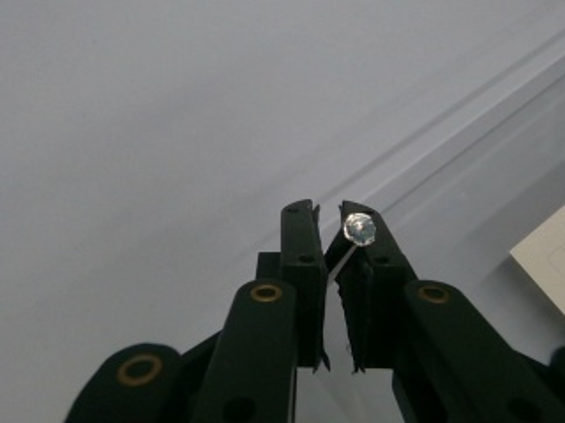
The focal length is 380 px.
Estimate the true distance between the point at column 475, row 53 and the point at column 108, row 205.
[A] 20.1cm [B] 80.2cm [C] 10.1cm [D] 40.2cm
A
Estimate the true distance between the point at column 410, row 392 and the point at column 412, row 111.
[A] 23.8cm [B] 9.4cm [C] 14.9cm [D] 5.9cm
C
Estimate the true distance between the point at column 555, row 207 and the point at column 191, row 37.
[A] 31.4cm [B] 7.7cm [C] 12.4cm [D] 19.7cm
D
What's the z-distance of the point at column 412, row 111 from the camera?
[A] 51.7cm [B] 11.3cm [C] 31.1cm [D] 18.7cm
D
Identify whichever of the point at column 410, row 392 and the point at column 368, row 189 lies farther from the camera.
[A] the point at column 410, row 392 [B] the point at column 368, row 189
B
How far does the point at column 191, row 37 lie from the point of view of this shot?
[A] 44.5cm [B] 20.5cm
B
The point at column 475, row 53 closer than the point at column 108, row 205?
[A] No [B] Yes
A
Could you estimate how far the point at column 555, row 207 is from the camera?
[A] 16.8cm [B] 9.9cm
A
